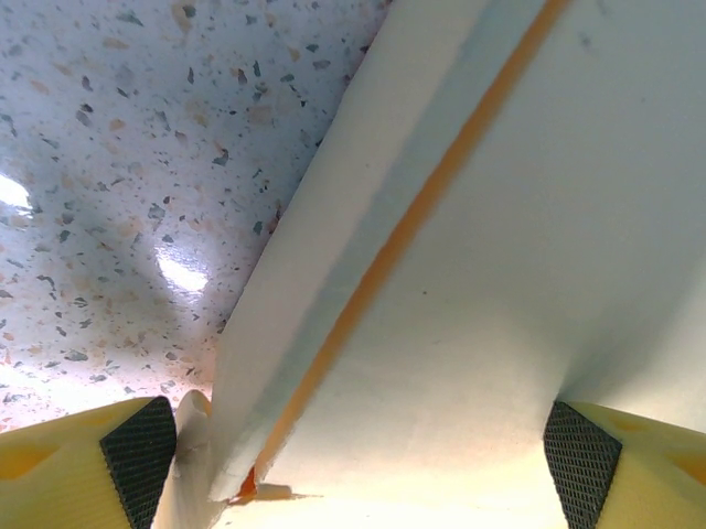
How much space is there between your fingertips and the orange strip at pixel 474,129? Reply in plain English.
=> The orange strip at pixel 474,129 sits 6.5 centimeters from the gripper's fingertips.
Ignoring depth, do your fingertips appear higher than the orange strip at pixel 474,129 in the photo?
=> No.
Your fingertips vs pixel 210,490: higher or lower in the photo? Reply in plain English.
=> In the photo, the fingertips appear higher than pixel 210,490.
